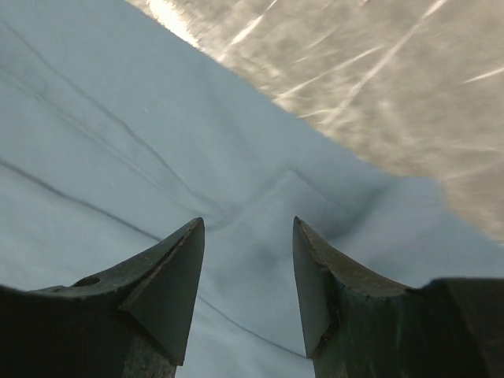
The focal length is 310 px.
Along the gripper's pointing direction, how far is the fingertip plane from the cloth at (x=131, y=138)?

11.7 centimeters

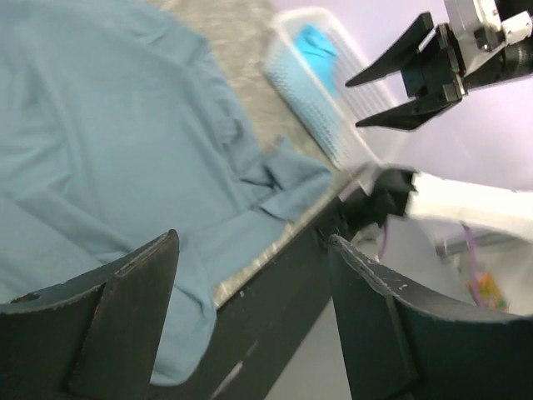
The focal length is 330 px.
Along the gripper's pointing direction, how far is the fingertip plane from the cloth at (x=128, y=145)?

24.6 centimeters

